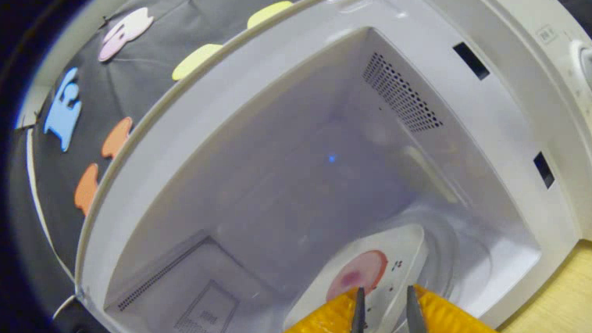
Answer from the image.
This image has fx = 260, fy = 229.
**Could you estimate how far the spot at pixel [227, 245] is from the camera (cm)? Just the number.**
33.8

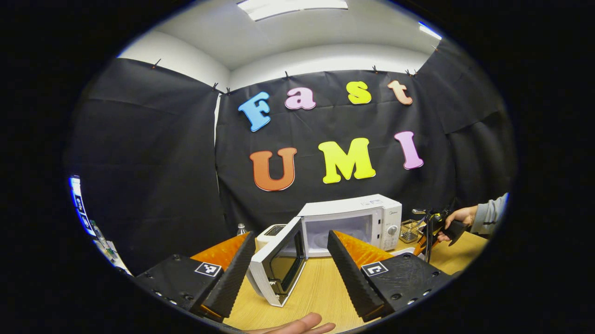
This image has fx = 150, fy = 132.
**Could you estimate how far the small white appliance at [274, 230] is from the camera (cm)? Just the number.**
58.0

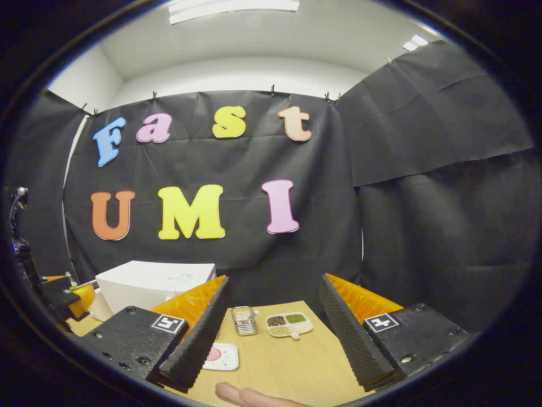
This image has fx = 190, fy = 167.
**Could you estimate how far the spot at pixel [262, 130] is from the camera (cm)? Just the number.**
97.2

